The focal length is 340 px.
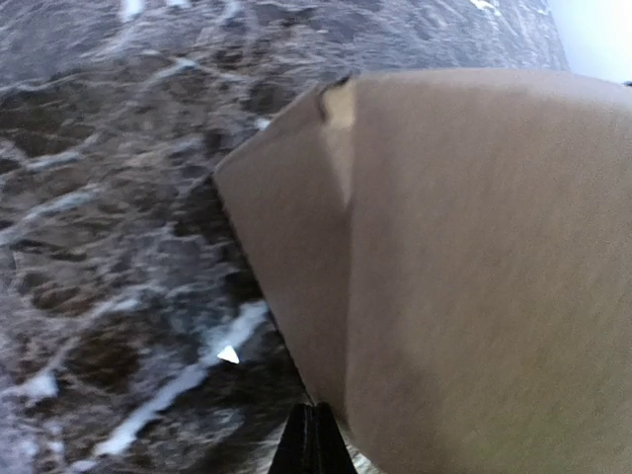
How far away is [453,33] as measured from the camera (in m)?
0.162

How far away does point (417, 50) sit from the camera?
0.139m

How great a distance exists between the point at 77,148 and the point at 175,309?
1.84 inches

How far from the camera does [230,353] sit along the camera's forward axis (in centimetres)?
8.9

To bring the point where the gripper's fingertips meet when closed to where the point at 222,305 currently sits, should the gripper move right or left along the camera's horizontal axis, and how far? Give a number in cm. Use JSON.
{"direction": "left", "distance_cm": 2.5}

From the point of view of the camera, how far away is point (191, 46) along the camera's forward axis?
0.263ft

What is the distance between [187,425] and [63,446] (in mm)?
36

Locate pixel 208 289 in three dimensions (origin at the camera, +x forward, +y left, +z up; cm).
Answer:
(8.6, 2.6, -1.3)

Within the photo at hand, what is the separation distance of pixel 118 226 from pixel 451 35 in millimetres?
194

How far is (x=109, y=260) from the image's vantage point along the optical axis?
2.78 inches

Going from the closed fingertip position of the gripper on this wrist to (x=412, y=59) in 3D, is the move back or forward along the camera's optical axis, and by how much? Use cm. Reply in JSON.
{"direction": "forward", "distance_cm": 4.4}

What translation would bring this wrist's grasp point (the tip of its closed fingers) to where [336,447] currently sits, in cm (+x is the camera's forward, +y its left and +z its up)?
(-2.5, -0.4, 0.6)

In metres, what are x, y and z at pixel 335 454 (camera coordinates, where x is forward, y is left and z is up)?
(0.065, -0.006, -0.048)

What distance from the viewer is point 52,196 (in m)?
0.062

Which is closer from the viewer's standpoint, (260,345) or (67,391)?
(67,391)

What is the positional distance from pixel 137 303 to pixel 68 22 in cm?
7.6

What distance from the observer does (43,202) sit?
6.1 cm

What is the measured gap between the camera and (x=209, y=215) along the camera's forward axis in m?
0.086

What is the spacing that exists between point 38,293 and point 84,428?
36 mm

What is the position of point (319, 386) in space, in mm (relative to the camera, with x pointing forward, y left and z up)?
(92, -3, -43)

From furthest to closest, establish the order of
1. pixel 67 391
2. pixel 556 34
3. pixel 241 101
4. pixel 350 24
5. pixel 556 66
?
pixel 556 34
pixel 556 66
pixel 350 24
pixel 241 101
pixel 67 391

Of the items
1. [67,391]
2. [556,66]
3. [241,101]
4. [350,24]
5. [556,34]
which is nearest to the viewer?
[67,391]

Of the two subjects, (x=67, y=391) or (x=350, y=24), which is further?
(x=350, y=24)

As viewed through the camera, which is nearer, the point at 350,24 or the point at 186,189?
the point at 186,189

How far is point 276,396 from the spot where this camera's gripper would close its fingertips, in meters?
0.014

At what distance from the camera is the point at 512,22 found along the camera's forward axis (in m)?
0.237

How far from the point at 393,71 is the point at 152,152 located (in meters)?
0.103
